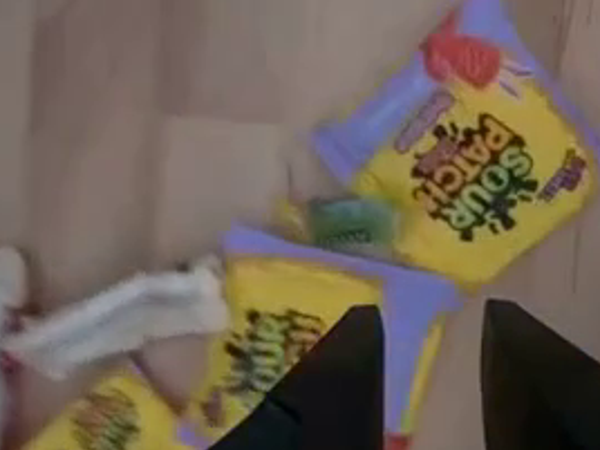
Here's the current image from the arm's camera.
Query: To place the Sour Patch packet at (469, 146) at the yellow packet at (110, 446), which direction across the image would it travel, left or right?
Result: left
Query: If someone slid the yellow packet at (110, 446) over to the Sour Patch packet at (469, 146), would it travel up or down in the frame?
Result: up
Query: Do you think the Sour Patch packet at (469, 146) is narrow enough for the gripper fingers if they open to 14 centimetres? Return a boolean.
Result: True
